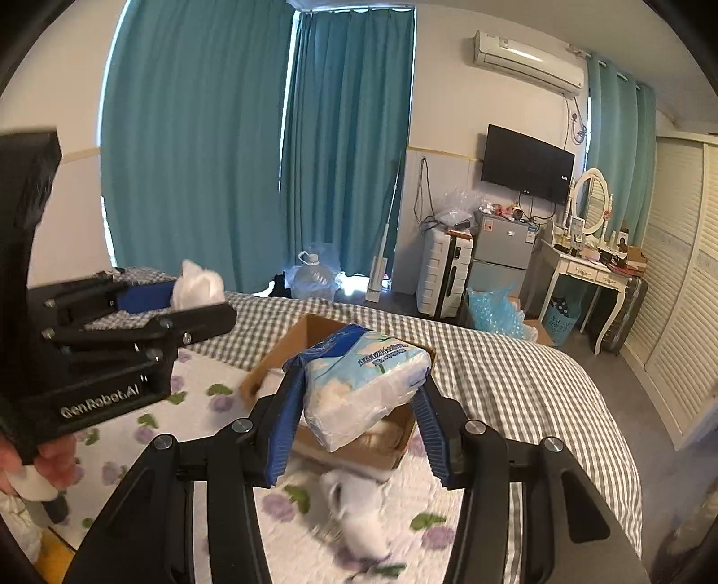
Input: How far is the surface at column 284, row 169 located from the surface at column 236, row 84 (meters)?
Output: roughly 0.887 m
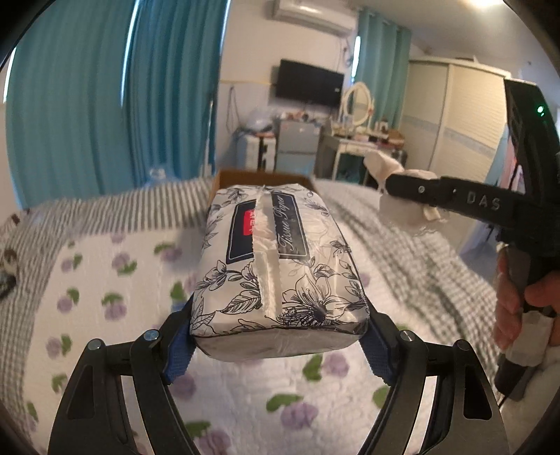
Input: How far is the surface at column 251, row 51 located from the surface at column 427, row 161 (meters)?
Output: roughly 2.232 m
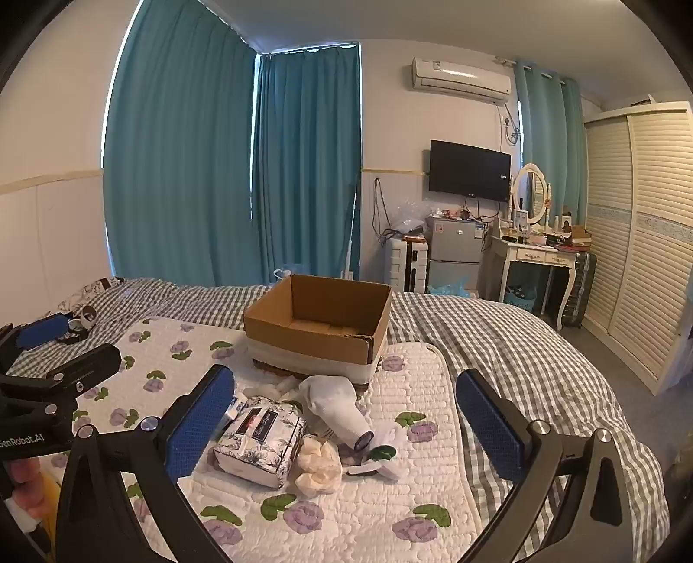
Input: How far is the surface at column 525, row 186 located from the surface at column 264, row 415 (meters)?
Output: roughly 2.474 m
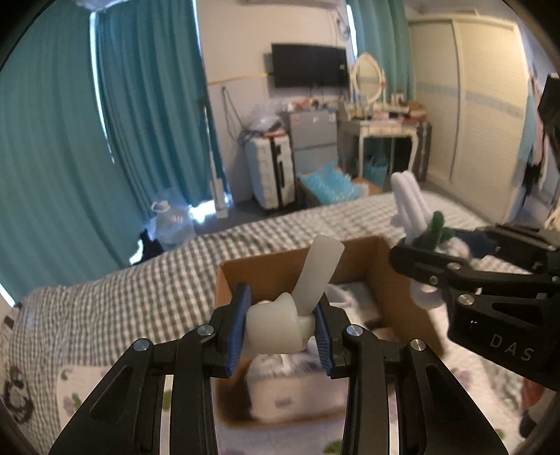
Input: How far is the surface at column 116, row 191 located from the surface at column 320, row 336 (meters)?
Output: roughly 1.889 m
